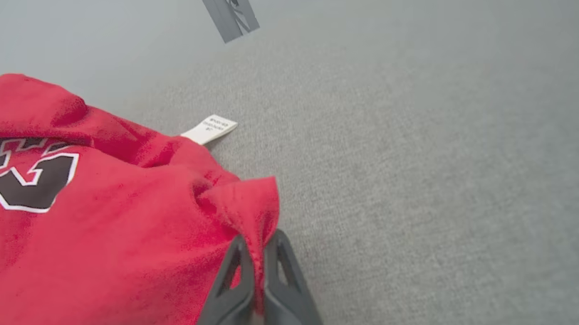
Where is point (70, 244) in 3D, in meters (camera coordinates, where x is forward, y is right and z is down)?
(0.152, -0.102, 0.038)

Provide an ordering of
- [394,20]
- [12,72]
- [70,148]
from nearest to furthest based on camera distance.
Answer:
[70,148] < [394,20] < [12,72]

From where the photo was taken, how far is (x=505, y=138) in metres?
0.156

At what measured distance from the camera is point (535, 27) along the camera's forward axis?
0.693 feet

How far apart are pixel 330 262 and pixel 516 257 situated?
6.2cm

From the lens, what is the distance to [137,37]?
2.044ft

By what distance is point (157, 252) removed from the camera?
0.455 ft

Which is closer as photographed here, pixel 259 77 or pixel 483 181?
pixel 483 181

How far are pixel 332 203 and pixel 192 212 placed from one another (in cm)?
6.2

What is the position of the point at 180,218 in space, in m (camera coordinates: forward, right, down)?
(0.144, -0.046, 0.024)

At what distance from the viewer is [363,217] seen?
0.494 feet

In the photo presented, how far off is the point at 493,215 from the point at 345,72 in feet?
0.465

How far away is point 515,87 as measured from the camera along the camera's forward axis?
0.584 feet

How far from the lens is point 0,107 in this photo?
0.652 feet

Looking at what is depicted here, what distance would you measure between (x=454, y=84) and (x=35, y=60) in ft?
2.385

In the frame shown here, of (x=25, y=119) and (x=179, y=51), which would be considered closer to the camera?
(x=25, y=119)

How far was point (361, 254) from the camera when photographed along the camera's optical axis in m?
0.139
